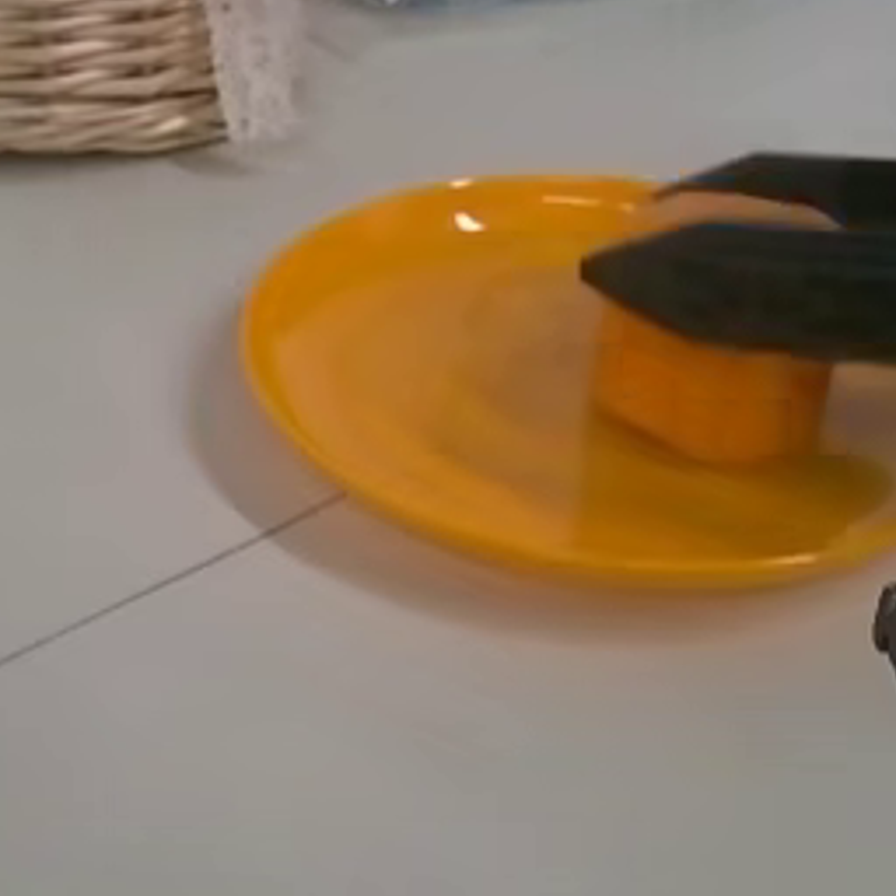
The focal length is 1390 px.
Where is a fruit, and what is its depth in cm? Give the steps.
Position in the image: (708, 390)
Edge pixels: (594, 365), (819, 429)
Size in pixels = sqrt((819 - 594)**2 + (429 - 365)**2) = 234 px
Physical size ~ 5.4 cm
Depth = focal length * physical size / size in pixels = 1390 * 5.4 / 234 = 32.1 cm
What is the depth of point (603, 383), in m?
0.339
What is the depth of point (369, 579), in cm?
30.4
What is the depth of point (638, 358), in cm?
32.0
